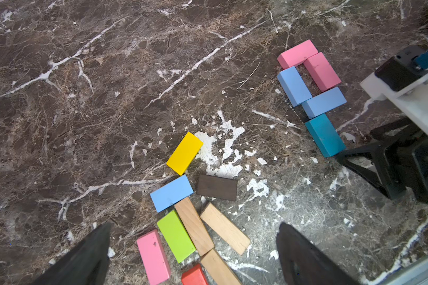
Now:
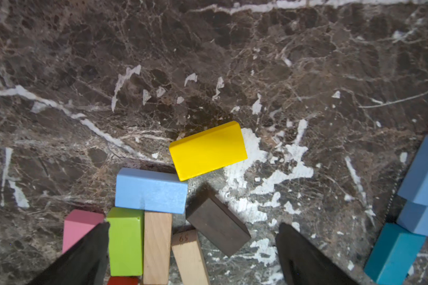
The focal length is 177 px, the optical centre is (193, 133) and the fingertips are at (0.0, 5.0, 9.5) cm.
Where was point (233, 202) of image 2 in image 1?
[217, 171]
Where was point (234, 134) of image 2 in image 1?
[191, 137]
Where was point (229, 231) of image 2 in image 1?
[223, 185]
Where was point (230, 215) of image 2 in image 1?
[220, 178]
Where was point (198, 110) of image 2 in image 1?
[170, 140]
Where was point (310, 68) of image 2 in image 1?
[204, 92]
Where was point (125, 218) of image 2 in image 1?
[165, 216]
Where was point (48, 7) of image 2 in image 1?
[91, 146]
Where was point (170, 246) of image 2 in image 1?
[199, 217]
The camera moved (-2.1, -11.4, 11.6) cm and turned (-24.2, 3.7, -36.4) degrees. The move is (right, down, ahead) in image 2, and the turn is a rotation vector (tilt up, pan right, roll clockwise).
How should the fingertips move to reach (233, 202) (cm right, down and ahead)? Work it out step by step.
In image 1: (217, 171)
Lens distortion: small
With the camera's turn undone = (217, 171) rotated by (24.2, -3.7, 36.4) degrees = (202, 103)
Parallax in y = 103 - 202 = -99 px
Pixels from centre = 103 - 133 = -30 px
Depth = (focal length · move down - pixels from centre · move ahead) / parallax = (177 · (-11.4) - (-30) · 11.6) / (-99) = (-2017.8 - (-348)) / (-99) = -1669.8 / (-99) = 16.9 cm
Right of the camera ≈ 3.9 cm
Down from the camera ≈ 6.1 cm
Offset = (right, down, depth) - fingertips = (3.9, 6.1, 16.9) - (0.0, 5.0, 9.5) = (3.9, 1.1, 7.4) cm
Between the fingers? no
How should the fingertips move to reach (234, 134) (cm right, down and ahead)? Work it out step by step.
In image 1: (191, 137)
Lens distortion: small
With the camera's turn undone = (191, 137) rotated by (24.2, -3.7, 36.4) degrees = (202, 58)
Parallax in y = 58 - 134 = -76 px
Pixels from centre = 58 - 133 = -75 px
Depth = (focal length · move down - pixels from centre · move ahead) / parallax = (177 · (-11.4) - (-75) · 11.6) / (-76) = (-2017.8 - (-870)) / (-76) = -1147.8 / (-76) = 15.1 cm
Right of the camera = (x - centre x) · depth / focal length = (234 - 193) · 15.1 / 177 = 3.5 cm
Down from the camera = (y - centre y) · depth / focal length = (134 - 133) · 15.1 / 177 = 0.1 cm
Offset = (right, down, depth) - fingertips = (3.5, 0.1, 15.1) - (0.0, 5.0, 9.5) = (3.5, -4.9, 5.6) cm
Between the fingers? no
